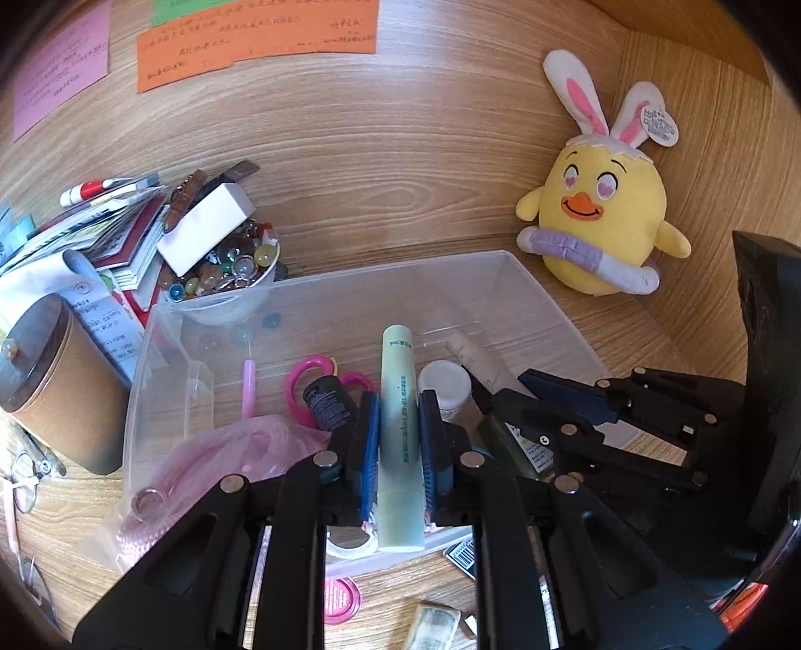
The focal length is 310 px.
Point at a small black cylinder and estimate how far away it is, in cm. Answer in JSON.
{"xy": [326, 403], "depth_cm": 16.5}
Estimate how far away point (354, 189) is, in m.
0.276
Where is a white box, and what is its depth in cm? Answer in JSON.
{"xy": [205, 228], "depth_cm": 18.0}
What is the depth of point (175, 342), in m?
0.167
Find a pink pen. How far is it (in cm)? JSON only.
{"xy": [248, 385], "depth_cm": 19.5}
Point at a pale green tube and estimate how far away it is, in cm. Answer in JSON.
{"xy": [397, 400], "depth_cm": 12.4}
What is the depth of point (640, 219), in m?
0.214
